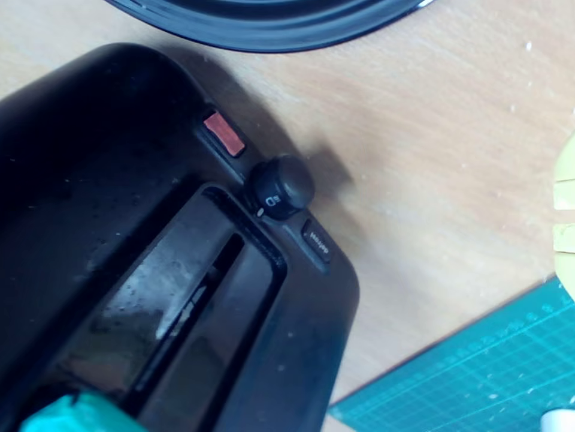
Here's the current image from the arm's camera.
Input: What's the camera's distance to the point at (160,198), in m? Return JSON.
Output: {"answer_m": 0.196}
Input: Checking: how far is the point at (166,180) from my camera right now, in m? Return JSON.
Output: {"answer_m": 0.202}
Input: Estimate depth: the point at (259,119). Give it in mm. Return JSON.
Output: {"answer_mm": 288}
